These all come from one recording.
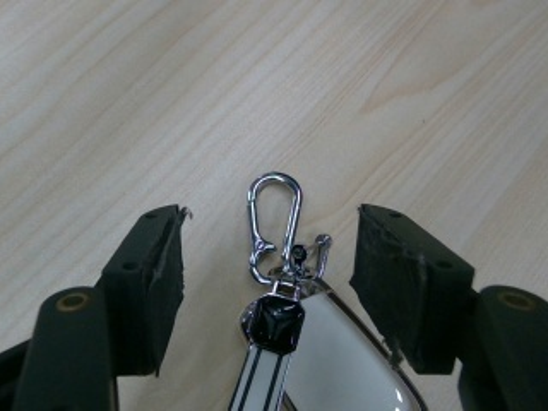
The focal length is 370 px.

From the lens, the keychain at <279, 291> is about 125 mm away.
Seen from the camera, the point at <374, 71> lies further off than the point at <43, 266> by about 36 mm.
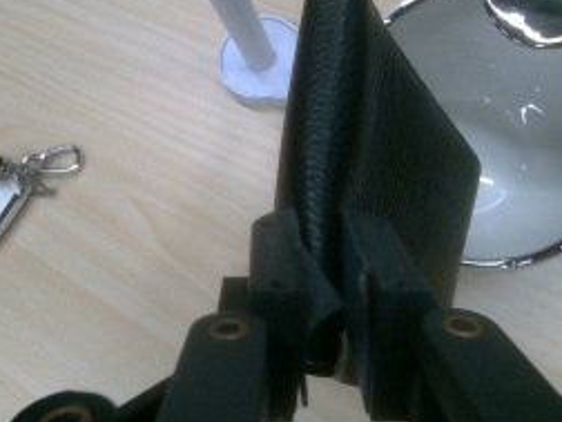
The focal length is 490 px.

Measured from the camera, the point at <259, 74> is 316 mm away.
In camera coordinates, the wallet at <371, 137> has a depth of 141 mm.
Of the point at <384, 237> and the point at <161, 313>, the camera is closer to the point at <384, 237>.
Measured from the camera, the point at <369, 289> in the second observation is 83 mm away.
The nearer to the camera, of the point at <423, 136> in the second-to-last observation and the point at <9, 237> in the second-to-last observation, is the point at <9, 237> in the second-to-last observation.
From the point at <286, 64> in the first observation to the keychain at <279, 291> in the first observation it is 103 mm.
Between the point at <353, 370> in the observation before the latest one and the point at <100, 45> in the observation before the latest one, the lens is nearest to the point at <353, 370> in the observation before the latest one.
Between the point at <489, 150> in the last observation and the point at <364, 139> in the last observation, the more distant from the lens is the point at <489, 150> in the last observation.
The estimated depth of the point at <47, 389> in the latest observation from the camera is 327 mm.
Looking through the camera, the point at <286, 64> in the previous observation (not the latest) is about 170 mm away.
